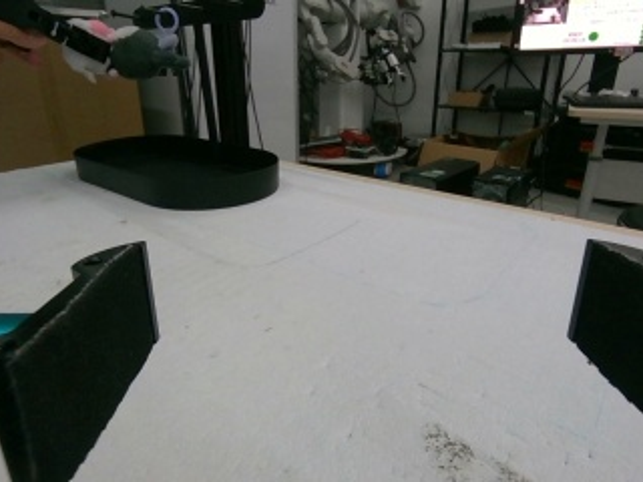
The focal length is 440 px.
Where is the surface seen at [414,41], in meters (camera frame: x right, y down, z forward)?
(0.678, -1.452, 3.168)

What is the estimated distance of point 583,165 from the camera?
8.170 ft

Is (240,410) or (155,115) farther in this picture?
(155,115)

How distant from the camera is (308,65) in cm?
290.6

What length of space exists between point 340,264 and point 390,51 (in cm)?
299.3

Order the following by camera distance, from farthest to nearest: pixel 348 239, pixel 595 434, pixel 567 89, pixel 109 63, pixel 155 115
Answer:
pixel 567 89
pixel 155 115
pixel 109 63
pixel 348 239
pixel 595 434

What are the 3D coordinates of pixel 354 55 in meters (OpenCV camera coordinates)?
(0.219, -1.229, 2.885)

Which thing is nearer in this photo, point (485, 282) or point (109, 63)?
point (485, 282)

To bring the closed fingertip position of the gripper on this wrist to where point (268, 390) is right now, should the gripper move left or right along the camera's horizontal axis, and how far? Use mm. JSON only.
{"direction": "left", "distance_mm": 31}

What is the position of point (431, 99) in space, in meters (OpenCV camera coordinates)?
(0.811, -1.050, 3.243)

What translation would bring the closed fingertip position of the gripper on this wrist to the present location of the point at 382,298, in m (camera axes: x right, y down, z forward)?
(0.030, 0.028, 0.151)

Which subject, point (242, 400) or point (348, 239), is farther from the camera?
point (348, 239)

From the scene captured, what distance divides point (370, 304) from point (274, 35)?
2469mm

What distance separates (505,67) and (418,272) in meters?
3.094

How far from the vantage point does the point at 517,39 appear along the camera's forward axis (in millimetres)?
1510

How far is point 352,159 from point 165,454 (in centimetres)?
286.6

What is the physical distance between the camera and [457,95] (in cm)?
296.6

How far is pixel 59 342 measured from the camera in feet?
0.205

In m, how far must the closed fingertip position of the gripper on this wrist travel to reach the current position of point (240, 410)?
0.102

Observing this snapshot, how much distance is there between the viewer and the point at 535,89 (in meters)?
2.662

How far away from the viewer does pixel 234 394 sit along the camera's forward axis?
0.617 ft

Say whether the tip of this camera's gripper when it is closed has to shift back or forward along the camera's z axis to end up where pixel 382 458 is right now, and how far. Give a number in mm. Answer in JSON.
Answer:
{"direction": "forward", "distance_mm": 46}

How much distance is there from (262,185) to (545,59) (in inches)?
111.75

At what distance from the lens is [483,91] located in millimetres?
2854

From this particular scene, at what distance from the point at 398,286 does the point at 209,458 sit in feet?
0.513

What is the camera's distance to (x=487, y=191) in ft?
5.538

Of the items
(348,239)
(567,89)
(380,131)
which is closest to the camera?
(348,239)
